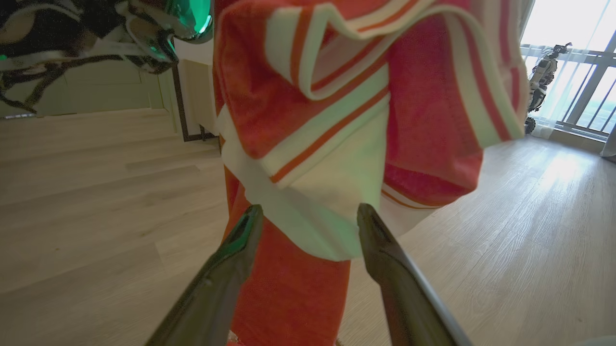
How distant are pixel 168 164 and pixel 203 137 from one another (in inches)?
16.00

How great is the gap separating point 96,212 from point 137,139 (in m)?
0.840

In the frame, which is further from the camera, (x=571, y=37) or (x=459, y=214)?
(x=571, y=37)

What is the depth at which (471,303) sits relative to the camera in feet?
2.266

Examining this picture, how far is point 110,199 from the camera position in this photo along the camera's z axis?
1.013 m

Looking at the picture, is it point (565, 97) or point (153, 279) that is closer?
point (153, 279)

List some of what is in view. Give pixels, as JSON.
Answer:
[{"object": "clothing", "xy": [346, 96]}]

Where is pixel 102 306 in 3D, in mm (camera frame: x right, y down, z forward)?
(-542, 358, 616)

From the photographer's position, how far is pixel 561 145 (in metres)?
2.529

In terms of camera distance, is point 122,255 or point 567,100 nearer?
point 122,255

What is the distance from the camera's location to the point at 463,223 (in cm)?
105.4

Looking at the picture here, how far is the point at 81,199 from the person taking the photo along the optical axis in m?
0.998

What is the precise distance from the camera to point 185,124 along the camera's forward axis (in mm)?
1627

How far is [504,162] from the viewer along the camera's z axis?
1.820m

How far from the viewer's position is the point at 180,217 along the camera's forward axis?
945 millimetres

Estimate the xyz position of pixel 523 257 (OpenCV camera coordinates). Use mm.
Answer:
(832, 328, 892)

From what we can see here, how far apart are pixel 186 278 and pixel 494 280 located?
98.6 cm

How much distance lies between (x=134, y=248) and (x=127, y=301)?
20.7 cm
